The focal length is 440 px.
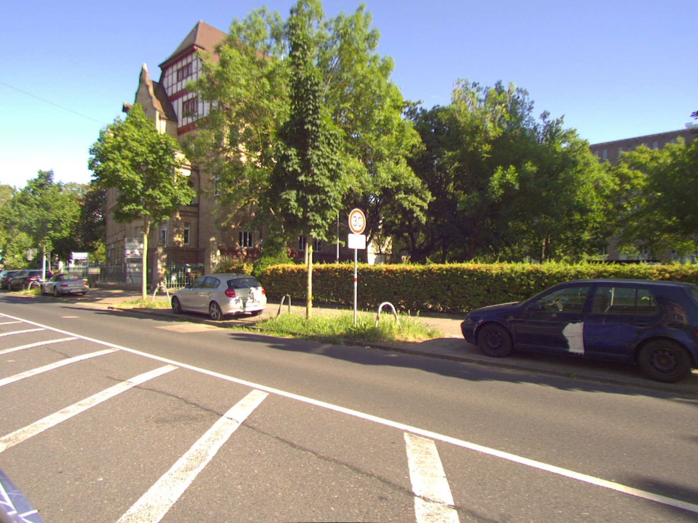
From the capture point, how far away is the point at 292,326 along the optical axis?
11.2 metres

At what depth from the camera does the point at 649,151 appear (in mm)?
48057

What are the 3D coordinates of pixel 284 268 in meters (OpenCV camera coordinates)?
(-2.76, 0.31, 18.60)

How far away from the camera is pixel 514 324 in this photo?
7714 mm

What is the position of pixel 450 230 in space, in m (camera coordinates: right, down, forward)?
(7.17, -2.16, 31.03)

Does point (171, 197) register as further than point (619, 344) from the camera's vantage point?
Yes

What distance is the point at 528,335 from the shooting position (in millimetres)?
7612

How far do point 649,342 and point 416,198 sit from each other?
17.7 metres

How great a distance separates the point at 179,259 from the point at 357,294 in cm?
2180

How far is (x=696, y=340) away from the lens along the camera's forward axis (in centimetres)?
614

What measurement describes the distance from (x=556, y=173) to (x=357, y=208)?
2148 centimetres

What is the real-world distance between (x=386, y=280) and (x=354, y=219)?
5.04 metres

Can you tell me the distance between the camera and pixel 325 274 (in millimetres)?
16968

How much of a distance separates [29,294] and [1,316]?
16.5 meters

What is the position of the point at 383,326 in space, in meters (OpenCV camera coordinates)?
(0.79, 1.47, 10.15)

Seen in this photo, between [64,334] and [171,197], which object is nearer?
[64,334]

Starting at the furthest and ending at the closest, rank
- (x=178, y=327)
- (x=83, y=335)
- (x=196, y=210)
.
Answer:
(x=196, y=210)
(x=178, y=327)
(x=83, y=335)

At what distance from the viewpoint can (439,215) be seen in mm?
31601

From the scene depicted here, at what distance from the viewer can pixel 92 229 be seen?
226 ft

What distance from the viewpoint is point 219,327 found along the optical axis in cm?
1294

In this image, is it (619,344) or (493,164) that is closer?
(619,344)

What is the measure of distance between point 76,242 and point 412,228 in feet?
190

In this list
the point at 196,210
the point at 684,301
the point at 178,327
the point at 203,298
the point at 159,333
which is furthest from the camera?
the point at 196,210
